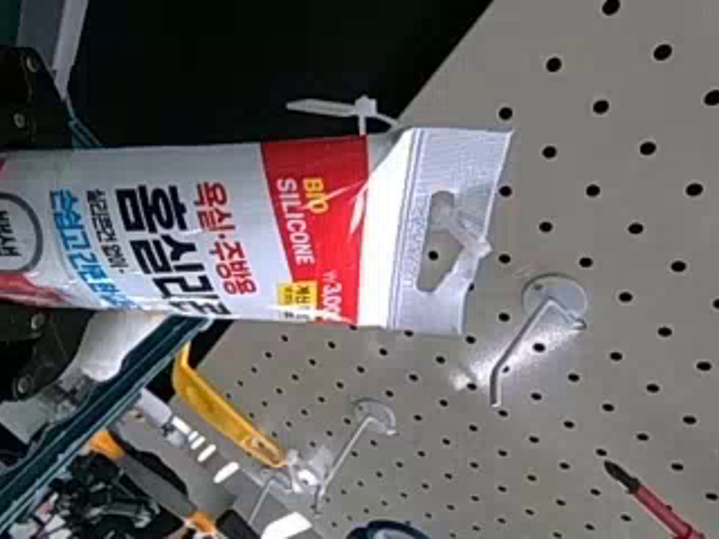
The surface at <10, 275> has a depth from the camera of 9.0 cm.
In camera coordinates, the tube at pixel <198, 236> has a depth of 8.3 cm.
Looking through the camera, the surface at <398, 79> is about 26.9 cm away.
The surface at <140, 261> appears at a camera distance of 8.7 cm.
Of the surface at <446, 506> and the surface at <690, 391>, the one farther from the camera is the surface at <446, 506>.
